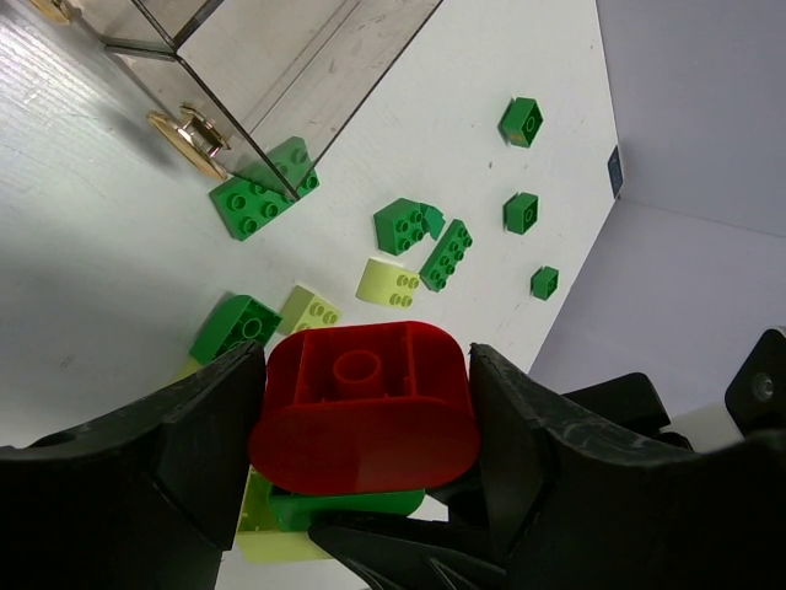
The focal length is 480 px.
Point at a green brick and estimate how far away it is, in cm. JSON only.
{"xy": [437, 269], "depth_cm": 44.1}
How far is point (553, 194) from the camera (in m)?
0.592
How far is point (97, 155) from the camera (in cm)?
21.4
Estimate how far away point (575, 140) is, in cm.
58.0
